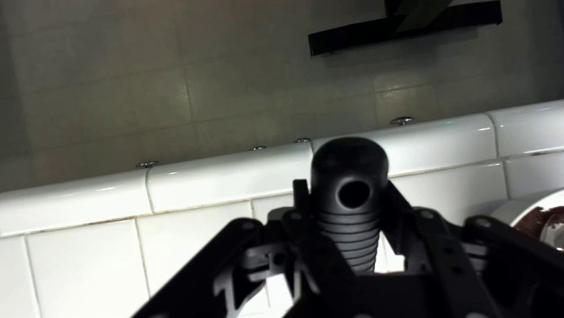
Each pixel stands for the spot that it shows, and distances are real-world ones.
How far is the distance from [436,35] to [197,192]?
1.205 metres

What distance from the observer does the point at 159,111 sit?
1280 mm

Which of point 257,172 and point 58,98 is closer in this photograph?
point 257,172

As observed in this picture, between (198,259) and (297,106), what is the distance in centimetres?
116.4

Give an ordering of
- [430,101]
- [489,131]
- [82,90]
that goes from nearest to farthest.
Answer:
[489,131], [430,101], [82,90]

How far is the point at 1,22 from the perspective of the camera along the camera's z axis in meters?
1.292

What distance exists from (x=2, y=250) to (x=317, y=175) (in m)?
0.343

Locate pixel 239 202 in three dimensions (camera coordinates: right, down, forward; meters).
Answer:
(-0.041, 0.038, 0.295)

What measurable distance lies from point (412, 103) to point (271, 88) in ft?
1.754

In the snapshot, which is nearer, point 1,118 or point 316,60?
point 316,60

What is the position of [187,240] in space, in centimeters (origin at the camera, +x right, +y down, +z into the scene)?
(-8.9, 7.3, 30.0)

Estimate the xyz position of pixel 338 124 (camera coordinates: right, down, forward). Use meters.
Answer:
(0.210, -0.137, 1.233)

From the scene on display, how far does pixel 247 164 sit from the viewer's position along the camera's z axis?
0.956ft

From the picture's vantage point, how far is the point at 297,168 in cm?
28.8

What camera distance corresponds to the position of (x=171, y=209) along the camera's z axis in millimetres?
300

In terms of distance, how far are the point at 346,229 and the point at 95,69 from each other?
1430 mm

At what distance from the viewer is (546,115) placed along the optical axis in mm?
274

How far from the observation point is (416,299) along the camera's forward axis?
0.284ft

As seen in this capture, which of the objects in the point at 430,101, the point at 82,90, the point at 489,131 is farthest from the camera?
the point at 82,90

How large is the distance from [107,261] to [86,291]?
36 mm

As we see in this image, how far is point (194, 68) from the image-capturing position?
4.118 ft

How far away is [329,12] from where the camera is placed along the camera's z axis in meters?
1.202

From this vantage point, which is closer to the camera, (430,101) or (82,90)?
(430,101)
